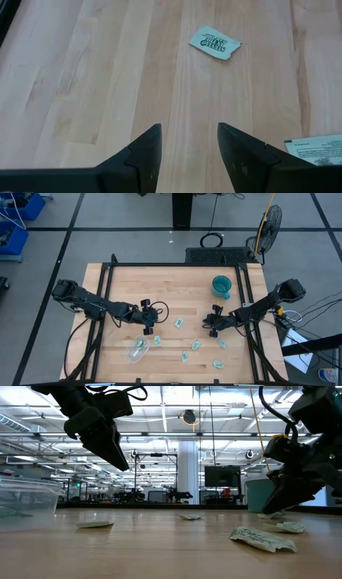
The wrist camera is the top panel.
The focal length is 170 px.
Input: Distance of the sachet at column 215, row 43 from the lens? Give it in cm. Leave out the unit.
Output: 22.4
